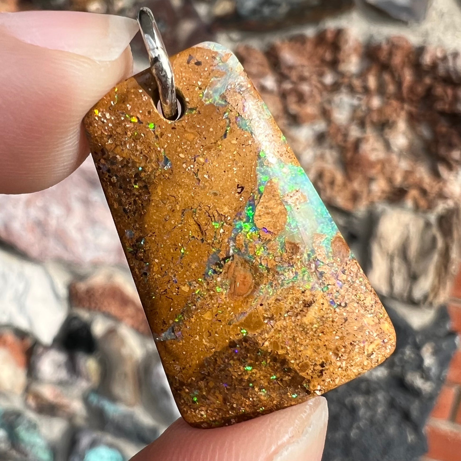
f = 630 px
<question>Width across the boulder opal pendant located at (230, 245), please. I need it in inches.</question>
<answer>0.7 in</answer>
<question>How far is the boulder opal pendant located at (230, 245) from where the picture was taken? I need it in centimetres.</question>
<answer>5.4 cm</answer>
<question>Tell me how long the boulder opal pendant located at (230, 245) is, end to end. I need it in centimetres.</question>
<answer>3.1 cm</answer>
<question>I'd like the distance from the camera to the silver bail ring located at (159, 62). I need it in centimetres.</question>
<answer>5.3 cm</answer>
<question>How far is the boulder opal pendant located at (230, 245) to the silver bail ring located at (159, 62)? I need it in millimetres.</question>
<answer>17 mm</answer>
